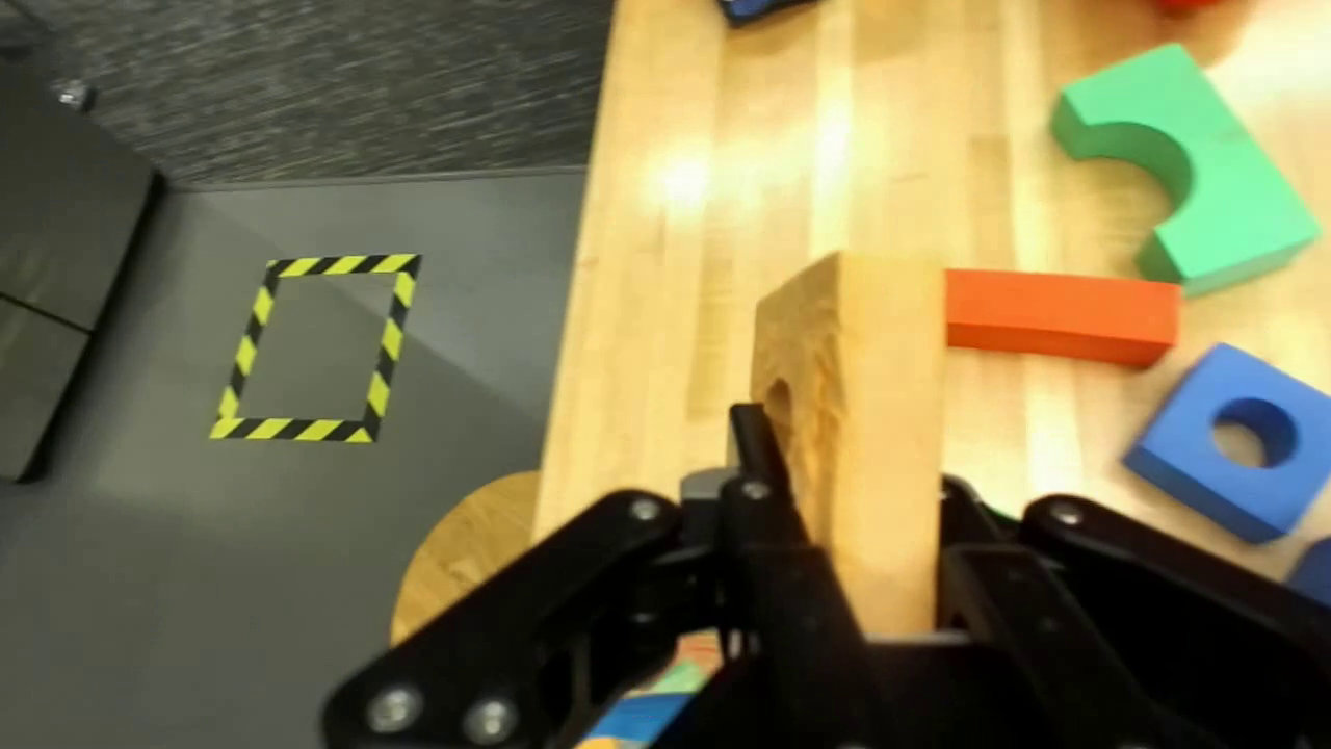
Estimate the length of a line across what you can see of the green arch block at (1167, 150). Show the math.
Actual size ≈ 15.5 cm
Edges: (1114, 65), (1248, 278)
Size in pixels = √((1248 − 1114)² + (278 − 65)²) = 252 px
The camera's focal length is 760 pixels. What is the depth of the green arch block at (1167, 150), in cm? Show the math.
Depth = focal length × actual size ÷ size in pixels = 760 × 15.5 ÷ 252 = 46.7 cm
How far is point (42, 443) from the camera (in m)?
2.051
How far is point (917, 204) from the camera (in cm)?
52.9
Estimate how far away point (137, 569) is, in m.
1.829
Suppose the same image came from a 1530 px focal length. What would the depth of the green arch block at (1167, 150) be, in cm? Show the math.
Depth = focal length × actual size ÷ size in pixels = 1530 × 15.5 ÷ 252 = 94.1 cm
